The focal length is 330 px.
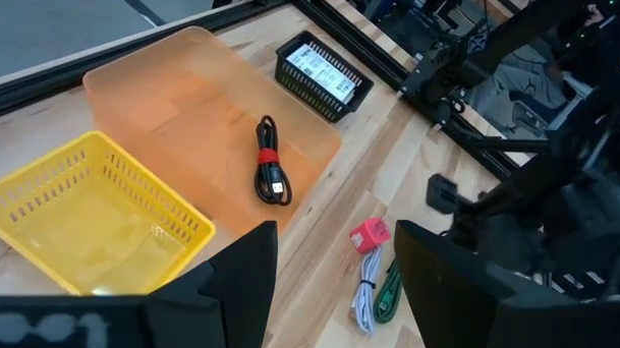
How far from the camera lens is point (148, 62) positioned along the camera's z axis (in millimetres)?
394

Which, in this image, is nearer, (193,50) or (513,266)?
(513,266)

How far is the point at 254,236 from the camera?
91 mm

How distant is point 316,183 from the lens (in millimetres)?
474

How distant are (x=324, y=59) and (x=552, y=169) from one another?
1.286ft

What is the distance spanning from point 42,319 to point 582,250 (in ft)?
1.261

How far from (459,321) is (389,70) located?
721 mm

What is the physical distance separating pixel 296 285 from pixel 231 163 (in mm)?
174

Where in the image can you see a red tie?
[268, 156]

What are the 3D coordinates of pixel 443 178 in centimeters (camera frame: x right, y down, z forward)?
(17.5, 0.6, 43.3)

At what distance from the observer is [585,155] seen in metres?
0.310

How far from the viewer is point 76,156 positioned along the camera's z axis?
0.303m

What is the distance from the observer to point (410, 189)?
0.564m

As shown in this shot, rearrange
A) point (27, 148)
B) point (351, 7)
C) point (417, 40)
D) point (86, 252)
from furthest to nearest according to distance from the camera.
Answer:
1. point (417, 40)
2. point (351, 7)
3. point (27, 148)
4. point (86, 252)

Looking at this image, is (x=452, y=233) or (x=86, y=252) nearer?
(x=86, y=252)

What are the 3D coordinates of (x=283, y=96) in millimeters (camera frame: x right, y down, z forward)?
(-36, -106, 453)

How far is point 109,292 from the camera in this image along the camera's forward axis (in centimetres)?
29.1

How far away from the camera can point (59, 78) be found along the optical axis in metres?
0.363
